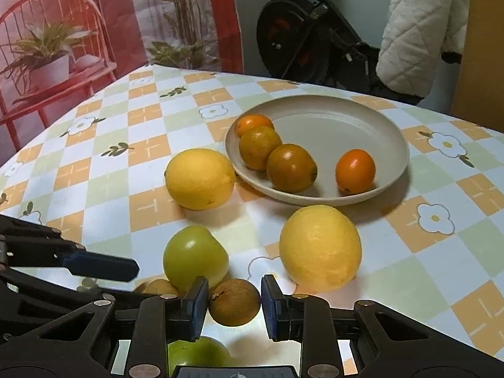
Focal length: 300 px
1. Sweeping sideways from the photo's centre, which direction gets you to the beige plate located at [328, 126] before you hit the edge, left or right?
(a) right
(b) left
a
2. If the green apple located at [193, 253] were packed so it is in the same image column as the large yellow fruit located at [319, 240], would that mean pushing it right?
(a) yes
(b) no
a
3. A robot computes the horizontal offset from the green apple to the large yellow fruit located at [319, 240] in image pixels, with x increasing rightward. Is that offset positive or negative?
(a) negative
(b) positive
b
